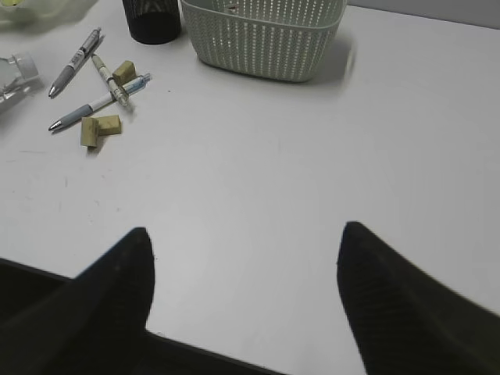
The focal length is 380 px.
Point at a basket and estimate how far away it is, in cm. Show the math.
Pixel: (275, 39)
Edge pixels: (191, 41), (330, 41)
Size in pixels = 330 - 191 = 139 px
True size ≈ 18.2 cm
Depth = focal length · true size / size in pixels = 380 · 18.2 / 139 = 49.8 cm
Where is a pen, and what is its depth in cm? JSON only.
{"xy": [75, 62], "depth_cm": 51.9}
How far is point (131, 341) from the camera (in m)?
0.10
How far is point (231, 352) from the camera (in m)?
0.32
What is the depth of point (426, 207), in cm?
40.4
